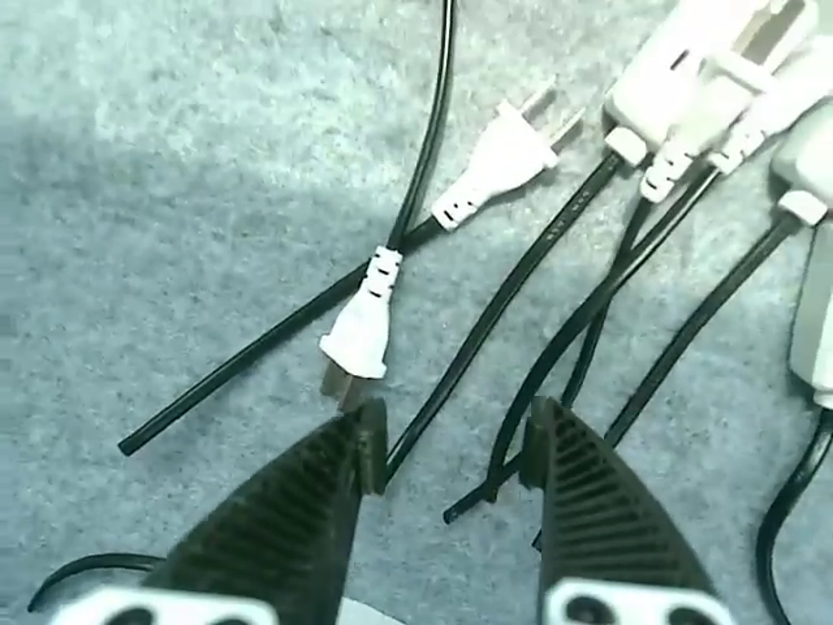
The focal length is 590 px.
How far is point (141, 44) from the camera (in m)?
0.179
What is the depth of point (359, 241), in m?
0.189
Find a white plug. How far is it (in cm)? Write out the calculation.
Location: (513, 152)
Endpoints: (478, 143), (531, 178)
Span in the image = √((531 − 478)² + (178 − 143)²) = 64 px
Actual span ≈ 1.9 cm
Depth = focal length × actual span / span in the image = 590 × 1.9 / 64 = 17.5 cm
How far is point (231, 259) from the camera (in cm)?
19.3
